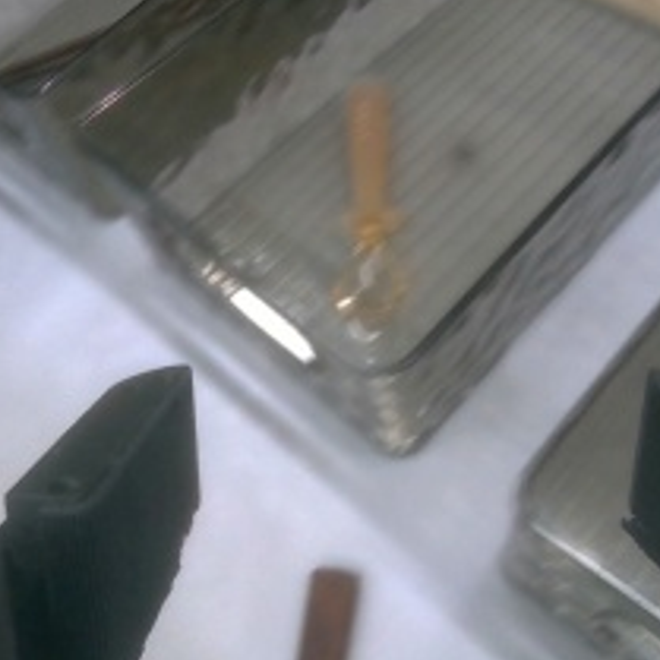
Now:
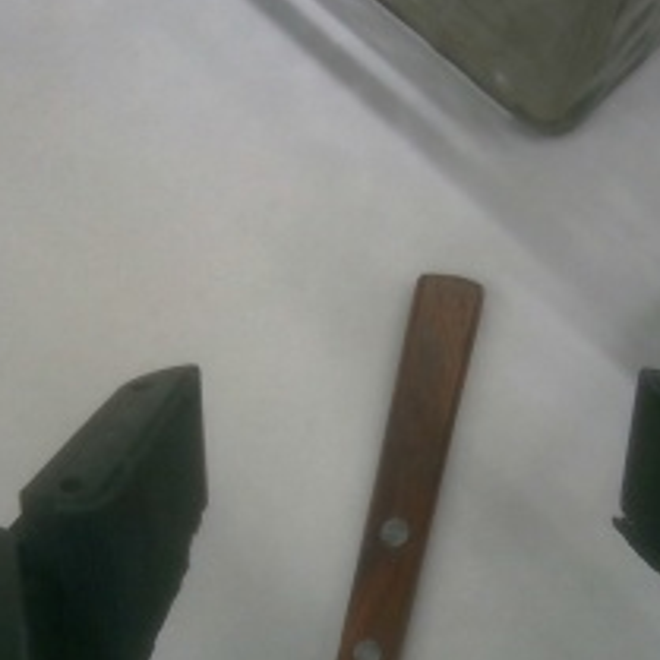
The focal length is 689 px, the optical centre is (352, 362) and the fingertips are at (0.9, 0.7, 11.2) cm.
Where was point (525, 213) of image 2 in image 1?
[390, 514]
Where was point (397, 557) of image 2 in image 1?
out of view
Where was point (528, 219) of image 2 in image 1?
[392, 519]
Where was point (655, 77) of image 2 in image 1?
[473, 409]
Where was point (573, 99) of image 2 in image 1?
[414, 433]
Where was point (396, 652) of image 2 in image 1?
out of view
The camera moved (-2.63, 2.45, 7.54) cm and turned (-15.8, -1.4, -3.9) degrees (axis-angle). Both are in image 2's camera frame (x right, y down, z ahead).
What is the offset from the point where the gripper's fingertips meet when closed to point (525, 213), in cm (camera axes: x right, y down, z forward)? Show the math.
Match in image 1: (390, 514)
Lens distortion: small
Corrected for the turn = (390, 514) rotated by (15.8, 1.4, 3.9) degrees = (402, 325)
Shift in x = 402 − 525 = -123 px
Pixels from centre = 402 − 352 = 50 px
Depth = (focal length × move right − pixels from centre × move ahead) ÷ shift = (689 × (-2.63) − 50 × 7.54) ÷ (-123) = (-1812.07 − 377) ÷ (-123) = -2189.07 ÷ (-123) = 17.8 cm
Right of the camera = (x − centre x) × depth ÷ focal length = (525 − 352) × 17.8 ÷ 689 = 4.5 cm
Down from the camera = (y − centre y) × depth ÷ focal length = (213 − 362) × 17.8 ÷ 689 = -3.8 cm
Offset = (right, down, depth) − fingertips = (4.5, -3.8, 17.8) − (0.9, 0.7, 11.2) = (3.6, -4.5, 6.6) cm
Would the fingertips close on that exact spot? no
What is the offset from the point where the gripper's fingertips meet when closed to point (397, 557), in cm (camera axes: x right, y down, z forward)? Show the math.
Match in image 1: out of view, so can't triangulate
Depth ≈ 15.3 cm
Right of the camera = (x − centre x) × depth ÷ focal length = (397 − 352) × 15.3 ÷ 689 = 1.0 cm
Down from the camera = (y − centre y) × depth ÷ focal length = (557 − 362) × 15.3 ÷ 689 = 4.3 cm
Offset = (right, down, depth) − fingertips = (1.0, 4.3, 15.3) − (0.9, 0.7, 11.2) = (0.1, 3.6, 4.1) cm
Would the fingertips close on that exact spot? no
